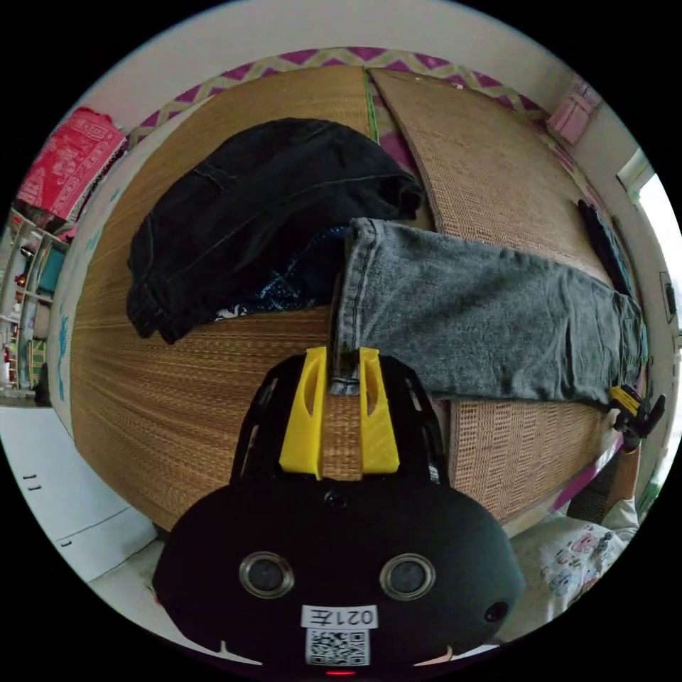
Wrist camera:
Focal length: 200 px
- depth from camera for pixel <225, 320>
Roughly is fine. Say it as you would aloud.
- Twenty-four centimetres
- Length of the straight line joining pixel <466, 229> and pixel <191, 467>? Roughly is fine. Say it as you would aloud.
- Fifty-seven centimetres
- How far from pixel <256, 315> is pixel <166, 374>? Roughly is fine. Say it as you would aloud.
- Eighteen centimetres
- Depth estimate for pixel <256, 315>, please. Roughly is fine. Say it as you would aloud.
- Twenty-three centimetres
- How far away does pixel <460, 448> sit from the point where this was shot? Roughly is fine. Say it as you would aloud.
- Twenty-two centimetres
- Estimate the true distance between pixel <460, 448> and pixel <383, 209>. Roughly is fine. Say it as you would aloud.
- Thirty-two centimetres
